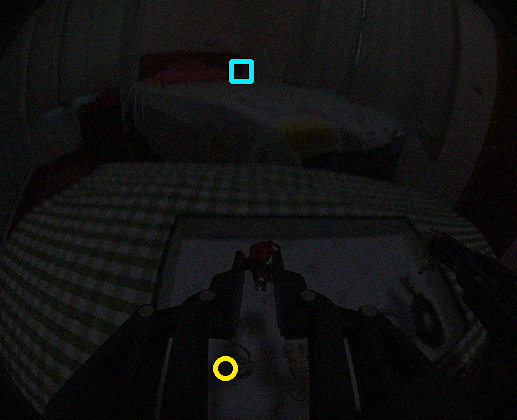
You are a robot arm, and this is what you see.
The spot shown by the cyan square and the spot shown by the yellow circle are 296.2 cm apart.
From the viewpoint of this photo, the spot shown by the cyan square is 227.4 cm away.
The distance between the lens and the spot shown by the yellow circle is 11.9 cm.
